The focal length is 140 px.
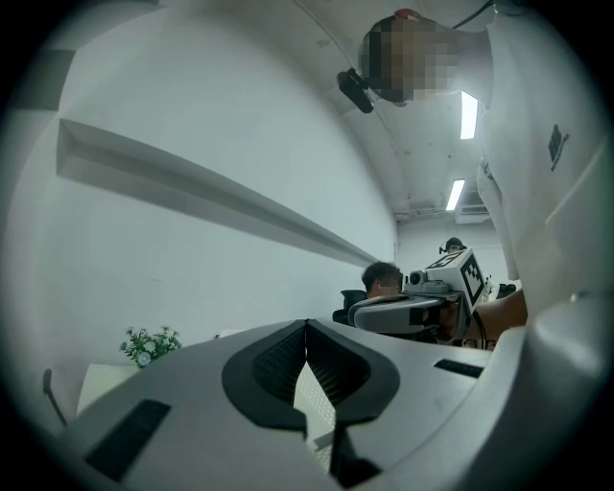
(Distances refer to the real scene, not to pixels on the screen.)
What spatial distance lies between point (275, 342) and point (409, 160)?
10.358 feet

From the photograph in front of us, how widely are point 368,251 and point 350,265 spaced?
32.0 cm

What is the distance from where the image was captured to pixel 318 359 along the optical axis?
0.083 meters

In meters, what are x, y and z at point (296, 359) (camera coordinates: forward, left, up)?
(0.087, 0.007, -0.079)

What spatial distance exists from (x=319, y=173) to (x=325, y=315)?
1205 millimetres

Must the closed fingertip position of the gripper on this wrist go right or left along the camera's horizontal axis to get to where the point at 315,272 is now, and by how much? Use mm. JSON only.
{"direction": "right", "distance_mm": 60}

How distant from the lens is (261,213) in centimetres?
79.4

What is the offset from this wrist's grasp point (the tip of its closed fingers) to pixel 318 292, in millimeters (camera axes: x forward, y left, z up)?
(1051, -86, -316)

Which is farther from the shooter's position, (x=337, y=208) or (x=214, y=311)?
(x=337, y=208)

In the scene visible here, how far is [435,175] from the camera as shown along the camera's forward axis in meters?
2.160

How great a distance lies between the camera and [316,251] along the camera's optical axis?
1.159m

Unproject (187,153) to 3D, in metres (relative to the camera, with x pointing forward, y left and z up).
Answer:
(0.383, 0.432, 0.340)

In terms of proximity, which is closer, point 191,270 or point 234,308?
point 191,270

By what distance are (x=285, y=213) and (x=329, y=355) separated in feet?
2.615

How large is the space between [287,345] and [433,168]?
11.374ft

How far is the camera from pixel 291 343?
0.269 feet

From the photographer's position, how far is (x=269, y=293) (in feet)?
2.673

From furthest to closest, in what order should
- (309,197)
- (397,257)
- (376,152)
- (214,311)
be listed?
(397,257) > (376,152) > (309,197) > (214,311)

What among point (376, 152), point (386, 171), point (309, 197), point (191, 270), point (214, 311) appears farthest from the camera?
point (386, 171)

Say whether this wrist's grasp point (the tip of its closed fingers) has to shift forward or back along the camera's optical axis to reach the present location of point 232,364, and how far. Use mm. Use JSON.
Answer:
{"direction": "back", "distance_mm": 64}

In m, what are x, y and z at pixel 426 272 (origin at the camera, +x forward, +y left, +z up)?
(0.175, -0.175, -0.037)

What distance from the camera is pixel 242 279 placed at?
2.291ft

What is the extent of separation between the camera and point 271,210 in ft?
2.611

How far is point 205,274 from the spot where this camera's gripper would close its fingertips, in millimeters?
649

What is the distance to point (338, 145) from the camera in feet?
4.237

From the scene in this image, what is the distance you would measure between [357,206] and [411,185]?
2.250 metres

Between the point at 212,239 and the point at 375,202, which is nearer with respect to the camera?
the point at 212,239
